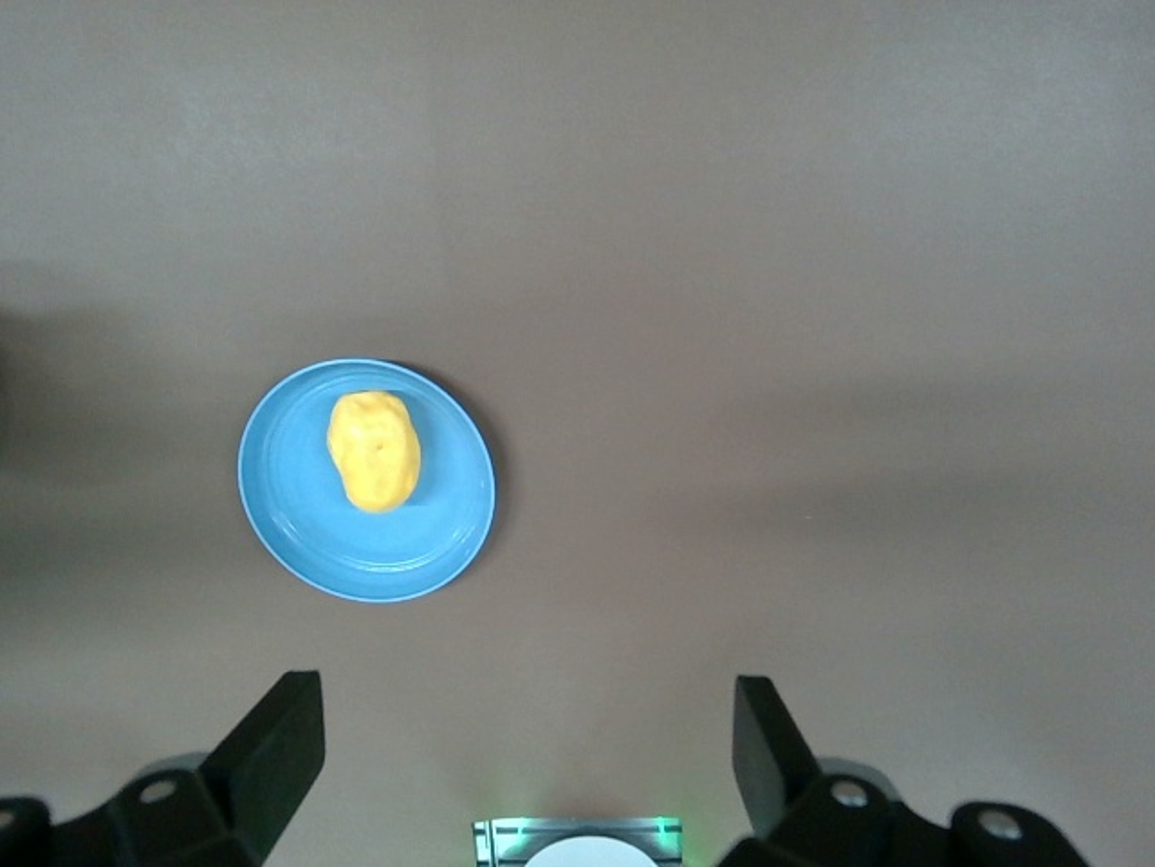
If a hand at the photo's centre retreats from the yellow potato at pixel (x=374, y=450), does it go right or left?
=> right
Comparing the blue plate at pixel (x=358, y=555) with the yellow potato at pixel (x=374, y=450), is it an error to call the blue plate at pixel (x=358, y=555) the smaller one?
=> yes
Which of the yellow potato at pixel (x=374, y=450) or the blue plate at pixel (x=358, y=555) would throw a shadow covering more area if both stood equally far from a single light?
=> the blue plate
